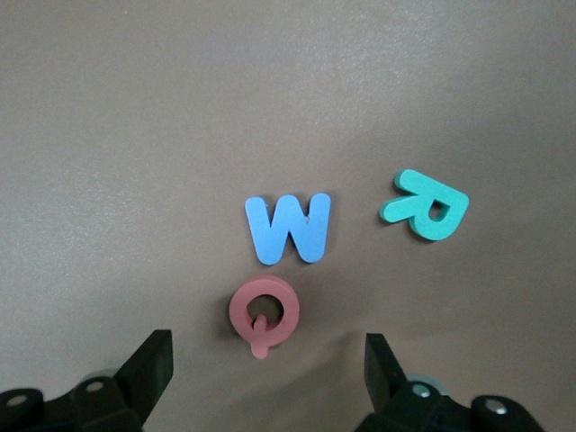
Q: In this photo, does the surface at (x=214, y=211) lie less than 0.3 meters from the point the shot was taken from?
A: Yep.
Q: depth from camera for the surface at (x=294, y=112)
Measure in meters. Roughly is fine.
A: 0.16 meters.
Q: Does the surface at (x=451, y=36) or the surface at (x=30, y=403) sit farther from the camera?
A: The surface at (x=451, y=36).
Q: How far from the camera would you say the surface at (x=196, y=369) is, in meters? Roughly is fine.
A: 0.17 meters.
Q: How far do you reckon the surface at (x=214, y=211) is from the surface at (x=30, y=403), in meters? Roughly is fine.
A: 0.09 meters.
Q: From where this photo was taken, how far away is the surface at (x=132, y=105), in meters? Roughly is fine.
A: 0.16 meters.
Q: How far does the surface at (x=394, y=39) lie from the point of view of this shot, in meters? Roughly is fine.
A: 0.15 meters.
